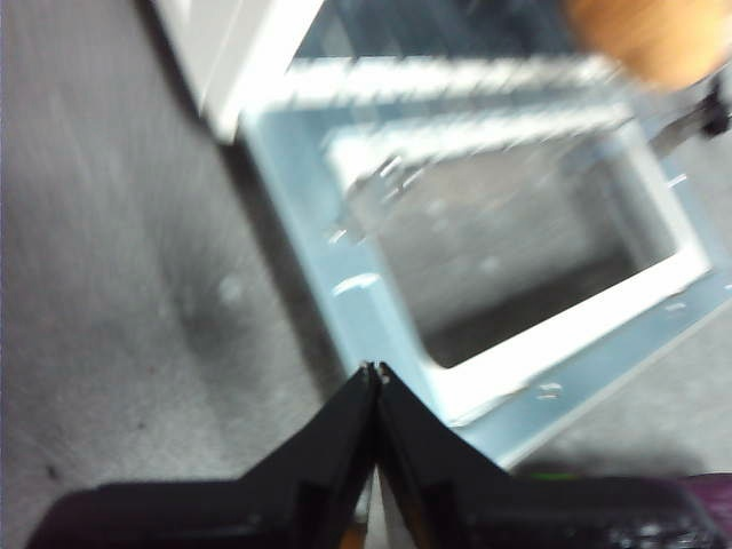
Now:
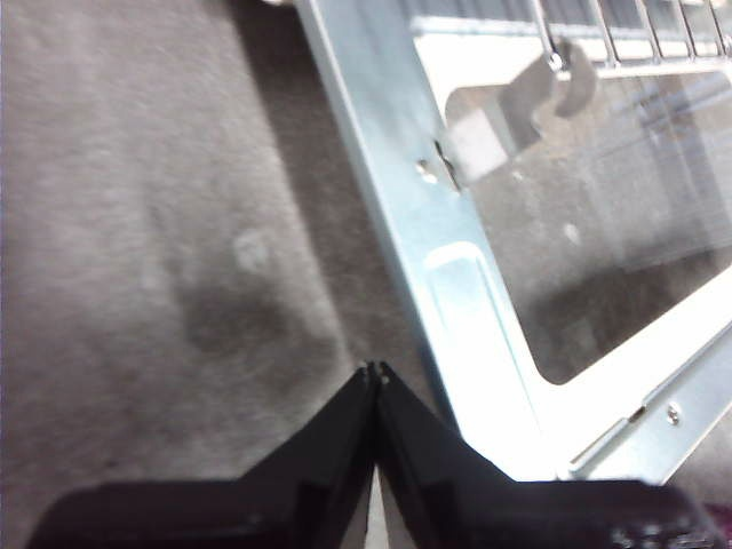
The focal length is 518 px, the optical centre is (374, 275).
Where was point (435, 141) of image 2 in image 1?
[339, 206]
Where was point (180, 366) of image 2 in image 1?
[184, 366]
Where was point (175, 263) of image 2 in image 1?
[179, 300]
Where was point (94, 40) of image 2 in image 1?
[125, 166]
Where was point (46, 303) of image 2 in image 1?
[99, 328]
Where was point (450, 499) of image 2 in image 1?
on the gripper
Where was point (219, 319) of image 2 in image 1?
[209, 335]
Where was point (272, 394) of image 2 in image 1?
[248, 384]
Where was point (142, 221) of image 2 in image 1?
[157, 275]
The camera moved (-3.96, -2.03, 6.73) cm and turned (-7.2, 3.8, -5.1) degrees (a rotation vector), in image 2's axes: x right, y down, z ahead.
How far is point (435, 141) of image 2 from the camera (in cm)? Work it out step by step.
Match in image 1: (339, 206)
Lens distortion: small
With the camera's turn undone = (339, 206) rotated by (7.2, -3.8, 5.1) degrees = (312, 133)
Disparity in x = 312 - 435 = -123 px
Pixels from centre = 312 - 374 = -62 px
Depth = (focal length * move right - pixels from centre * move ahead) / disparity = (518 * (-3.96) - (-62) * 6.73) / (-123) = (-2051.28 - (-417.26)) / (-123) = -1634.02 / (-123) = 13.3 cm
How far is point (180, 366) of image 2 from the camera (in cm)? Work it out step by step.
Match in image 1: (184, 366)
Lens distortion: small
With the camera's turn undone = (184, 366) rotated by (7.2, -3.8, 5.1) degrees = (142, 283)
Disparity in y = 283 - 366 = -83 px
Pixels from centre = 283 - 275 = 8 px
Depth = (focal length * move down - pixels from centre * move ahead) / disparity = (518 * (-2.03) - 8 * 6.73) / (-83) = (-1051.54 - 53.84) / (-83) = -1105.38 / (-83) = 13.3 cm
